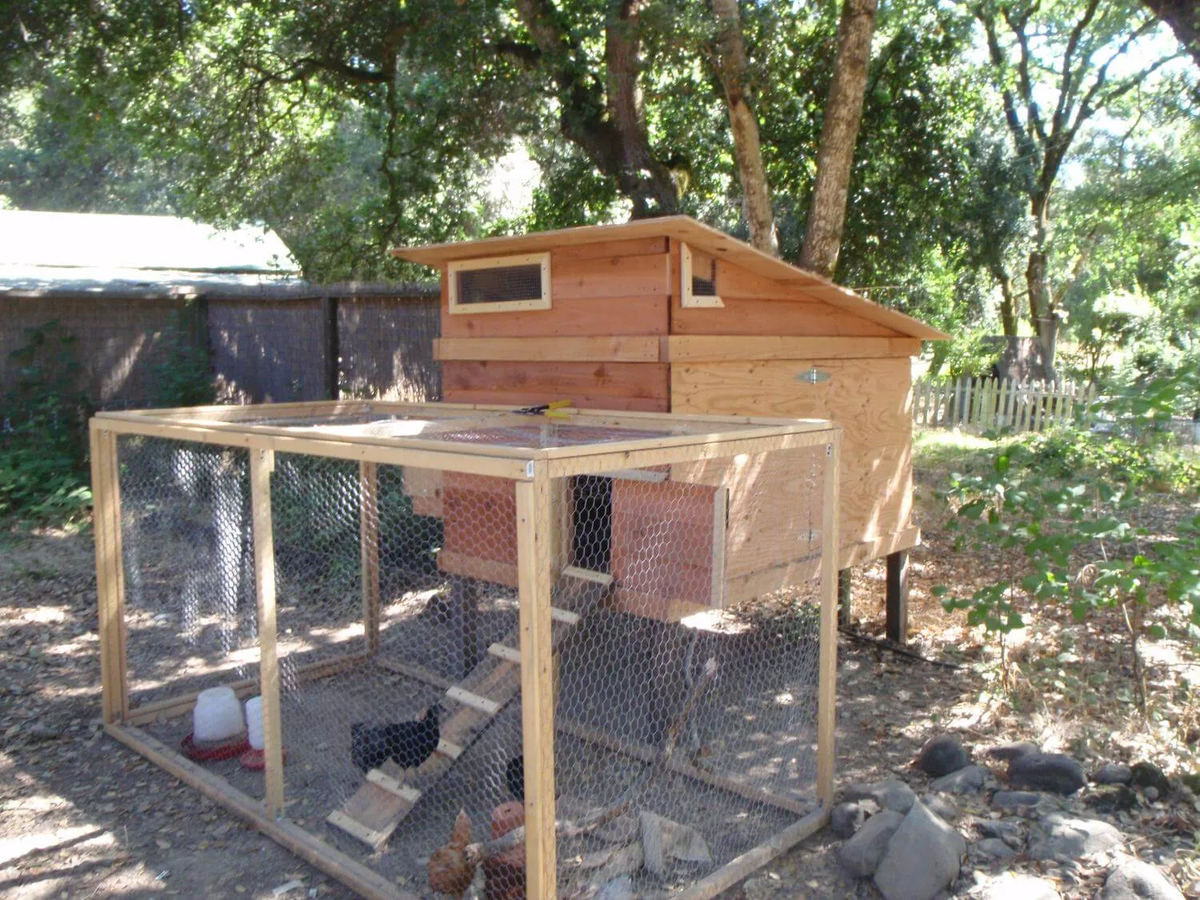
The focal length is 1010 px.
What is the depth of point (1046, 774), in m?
3.590
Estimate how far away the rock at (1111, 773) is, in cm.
359.6
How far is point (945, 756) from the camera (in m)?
3.883
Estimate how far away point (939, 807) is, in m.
3.355
